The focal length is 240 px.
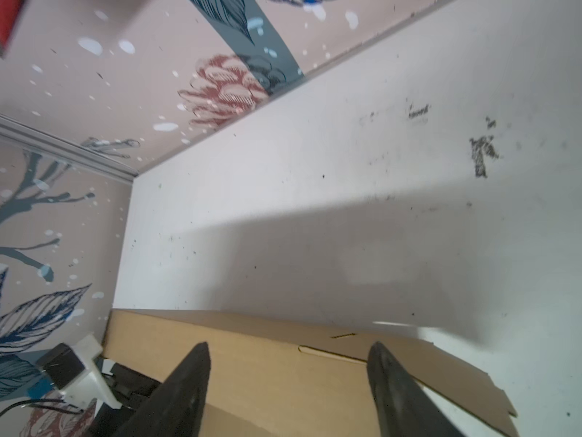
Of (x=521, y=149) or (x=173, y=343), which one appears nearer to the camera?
(x=173, y=343)

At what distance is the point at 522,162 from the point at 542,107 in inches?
2.34

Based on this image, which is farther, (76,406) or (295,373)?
(76,406)

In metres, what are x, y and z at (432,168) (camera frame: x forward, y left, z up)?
(0.302, -0.173, 0.058)

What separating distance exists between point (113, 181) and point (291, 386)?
849 mm

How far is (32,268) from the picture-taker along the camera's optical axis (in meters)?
0.58

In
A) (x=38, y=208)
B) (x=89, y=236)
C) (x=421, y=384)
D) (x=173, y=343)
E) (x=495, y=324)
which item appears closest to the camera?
(x=421, y=384)

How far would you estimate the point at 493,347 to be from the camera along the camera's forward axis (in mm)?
238

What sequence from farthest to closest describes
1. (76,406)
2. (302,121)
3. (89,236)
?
(89,236)
(302,121)
(76,406)

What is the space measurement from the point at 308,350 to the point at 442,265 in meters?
0.20

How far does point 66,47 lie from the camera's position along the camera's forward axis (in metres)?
0.43

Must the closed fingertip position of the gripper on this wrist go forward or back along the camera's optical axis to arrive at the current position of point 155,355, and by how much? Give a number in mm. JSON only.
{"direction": "forward", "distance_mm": 135}

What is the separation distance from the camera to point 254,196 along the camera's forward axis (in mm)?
457

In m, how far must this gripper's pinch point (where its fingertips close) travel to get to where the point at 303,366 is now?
0.07

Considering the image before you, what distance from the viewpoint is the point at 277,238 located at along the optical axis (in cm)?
40.6

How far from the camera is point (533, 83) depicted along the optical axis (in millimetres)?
266

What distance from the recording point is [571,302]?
0.712ft

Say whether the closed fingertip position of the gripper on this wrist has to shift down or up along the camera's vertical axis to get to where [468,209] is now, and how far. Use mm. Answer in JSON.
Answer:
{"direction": "up", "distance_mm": 58}

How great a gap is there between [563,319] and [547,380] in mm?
52

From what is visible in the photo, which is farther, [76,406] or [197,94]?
[197,94]

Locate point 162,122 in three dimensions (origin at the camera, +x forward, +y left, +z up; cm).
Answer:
(60.2, 31.9, 22.1)

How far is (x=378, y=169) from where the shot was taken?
1.113ft

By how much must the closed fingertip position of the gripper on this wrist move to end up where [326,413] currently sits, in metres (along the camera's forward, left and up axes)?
(0.042, -0.021, -0.052)

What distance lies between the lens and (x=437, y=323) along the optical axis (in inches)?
10.47

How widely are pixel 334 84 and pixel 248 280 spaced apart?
34.4cm

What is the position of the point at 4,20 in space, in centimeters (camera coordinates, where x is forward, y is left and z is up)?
(23.4, 27.8, 17.9)

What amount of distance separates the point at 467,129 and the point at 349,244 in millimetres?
192
